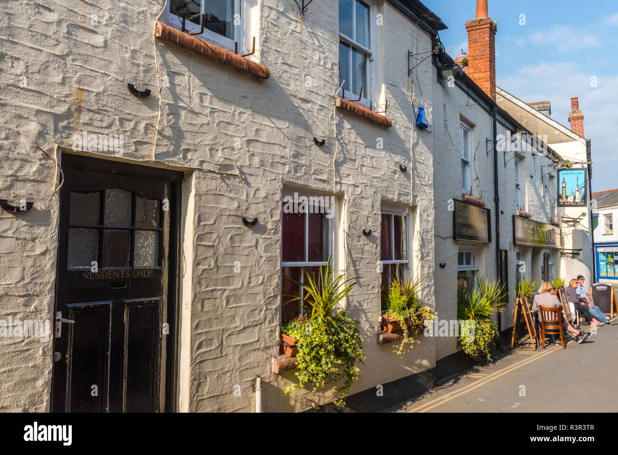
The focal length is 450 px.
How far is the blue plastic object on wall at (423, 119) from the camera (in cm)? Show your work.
Edge pixels: (423, 107), (419, 127)
Real size ≈ 34.8 cm
Apparent size = √((423 − 419)² + (127 − 107)²) = 20 px
Distance from the camera = focal length × real size ÷ apparent size = 450 × 34.8 ÷ 20 = 783.0 cm
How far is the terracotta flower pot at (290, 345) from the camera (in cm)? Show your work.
Edge pixels: (289, 336), (289, 356)
Real size ≈ 21.9 cm
Apparent size = 356 − 336 = 20 px
Distance from the camera = focal length × real size ÷ apparent size = 450 × 21.9 ÷ 20 = 492.8 cm
